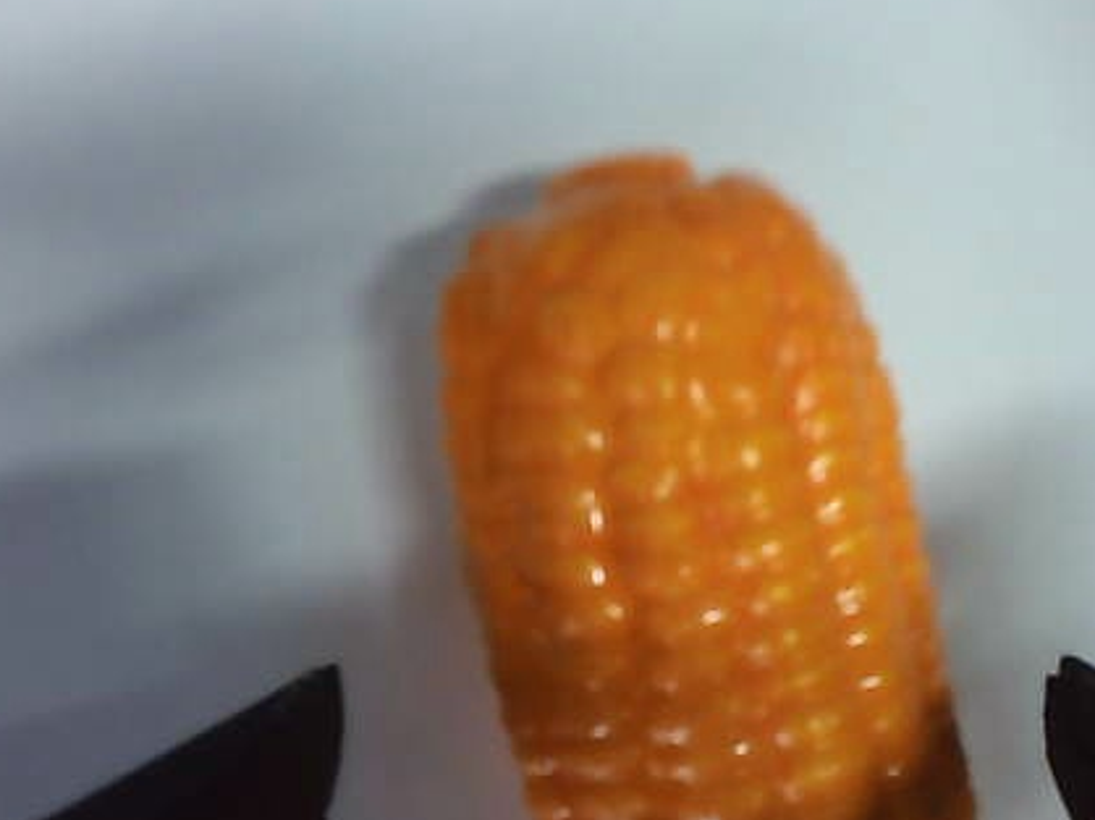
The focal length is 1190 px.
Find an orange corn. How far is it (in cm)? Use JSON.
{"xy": [703, 700], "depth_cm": 11.8}
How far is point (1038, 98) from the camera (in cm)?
18.9
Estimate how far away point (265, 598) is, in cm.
15.7
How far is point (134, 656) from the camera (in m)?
0.153
